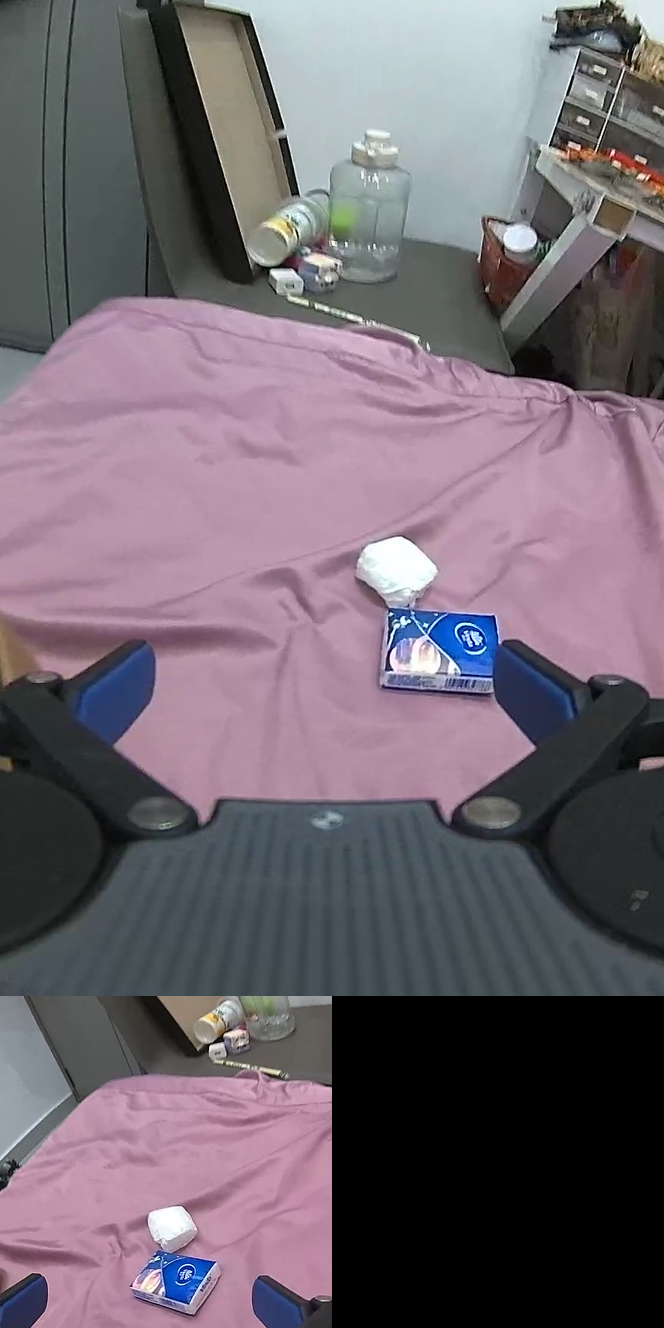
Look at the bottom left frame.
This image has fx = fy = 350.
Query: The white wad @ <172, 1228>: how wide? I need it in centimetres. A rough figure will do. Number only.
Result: 5
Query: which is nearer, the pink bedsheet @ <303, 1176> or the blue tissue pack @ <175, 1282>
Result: blue tissue pack
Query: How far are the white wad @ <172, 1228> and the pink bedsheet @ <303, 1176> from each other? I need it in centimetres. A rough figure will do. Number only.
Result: 15
